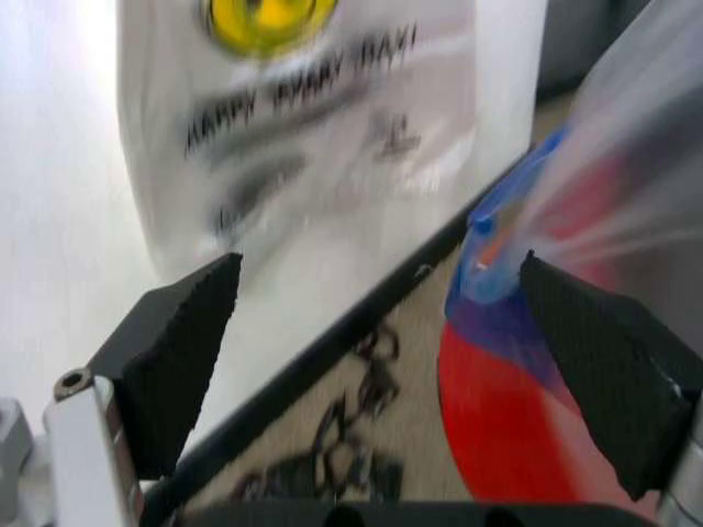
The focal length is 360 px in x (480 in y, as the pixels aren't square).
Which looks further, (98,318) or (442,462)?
(442,462)

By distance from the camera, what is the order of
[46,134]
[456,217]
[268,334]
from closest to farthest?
[46,134], [268,334], [456,217]

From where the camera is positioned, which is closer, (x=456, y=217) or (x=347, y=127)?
(x=347, y=127)

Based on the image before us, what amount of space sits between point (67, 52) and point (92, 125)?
37mm

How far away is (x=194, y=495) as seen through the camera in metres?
0.410

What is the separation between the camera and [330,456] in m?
0.436

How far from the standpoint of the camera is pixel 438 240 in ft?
1.871

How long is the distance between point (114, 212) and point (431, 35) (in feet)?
0.949

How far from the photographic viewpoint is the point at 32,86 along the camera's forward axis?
0.232m

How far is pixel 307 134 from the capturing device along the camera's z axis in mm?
332

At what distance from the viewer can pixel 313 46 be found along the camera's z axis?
0.303 meters

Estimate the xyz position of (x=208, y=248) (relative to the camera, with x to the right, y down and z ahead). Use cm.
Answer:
(-12.6, -1.2, 31.7)

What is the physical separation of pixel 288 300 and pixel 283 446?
14.6cm

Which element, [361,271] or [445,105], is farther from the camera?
[361,271]

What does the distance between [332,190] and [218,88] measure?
0.423 feet

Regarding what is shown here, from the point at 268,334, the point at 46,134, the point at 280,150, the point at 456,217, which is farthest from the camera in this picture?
the point at 456,217

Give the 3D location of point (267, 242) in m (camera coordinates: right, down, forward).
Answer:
(-0.084, -0.019, 0.365)

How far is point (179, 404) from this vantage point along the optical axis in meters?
0.088

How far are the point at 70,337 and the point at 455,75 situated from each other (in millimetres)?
377

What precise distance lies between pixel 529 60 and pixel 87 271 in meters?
0.658

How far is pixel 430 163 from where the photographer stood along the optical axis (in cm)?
37.0

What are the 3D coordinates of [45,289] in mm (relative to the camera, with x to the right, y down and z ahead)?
(-232, 13, 269)

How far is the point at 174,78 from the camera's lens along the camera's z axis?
270 mm
